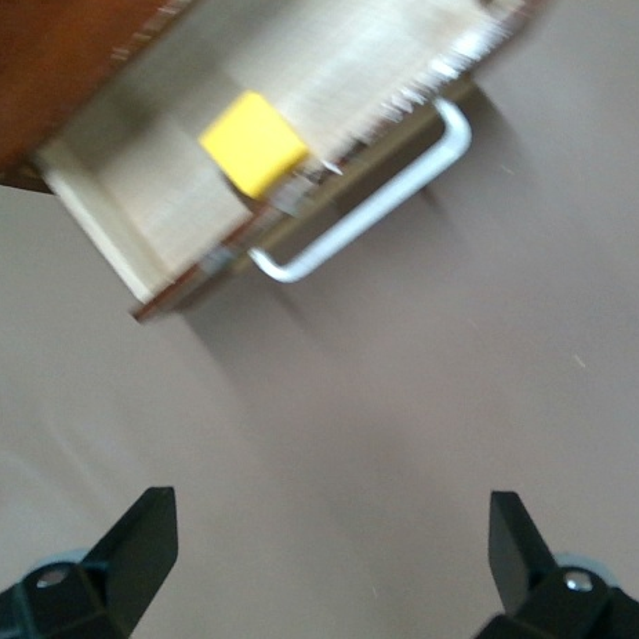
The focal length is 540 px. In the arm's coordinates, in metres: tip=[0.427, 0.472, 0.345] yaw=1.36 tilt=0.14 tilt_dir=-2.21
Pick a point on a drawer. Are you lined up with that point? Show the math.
Drawer: at (356, 55)
Going straight down, the gripper lands at: (405, 349)
Gap right in the image ≈ -0.025 m
Gap up in the image ≈ 0.228 m
Image right, in the arm's axes = (cos(yaw), sin(yaw)) = (cos(1.36), sin(1.36)) = (0.209, 0.978)
Image up, in the arm's axes = (-sin(yaw), cos(yaw)) = (-0.978, 0.209)
Move = gap right × image right + gap up × image up = -0.025 × (0.209, 0.978) + 0.228 × (-0.978, 0.209) = (-0.228, 0.023) m
Goal = tip + move = (0.427, 0.472) + (-0.228, 0.023) = (0.199, 0.495) m
Distance to move = √((-0.228)² + 0.023²) = 0.229 m
Lined up (within 0.02 m)? 0.229 ≥ 0.02, so no
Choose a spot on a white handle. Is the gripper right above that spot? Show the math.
White handle: at (450, 148)
Going straight down, the gripper lands at: (405, 349)
Gap right in the image ≈ 0.040 m
Gap up in the image ≈ 0.155 m
Image right, in the arm's axes = (cos(yaw), sin(yaw)) = (cos(1.36), sin(1.36)) = (0.209, 0.978)
Image up, in the arm's axes = (-sin(yaw), cos(yaw)) = (-0.978, 0.209)
Move = gap right × image right + gap up × image up = 0.040 × (0.209, 0.978) + 0.155 × (-0.978, 0.209) = (-0.143, 0.072) m
Goal = tip + move = (0.427, 0.472) + (-0.143, 0.072) = (0.284, 0.544) m
Distance to move = √((-0.143)² + 0.072²) = 0.160 m
Lined up (within 0.02 m)? 0.160 ≥ 0.02, so no
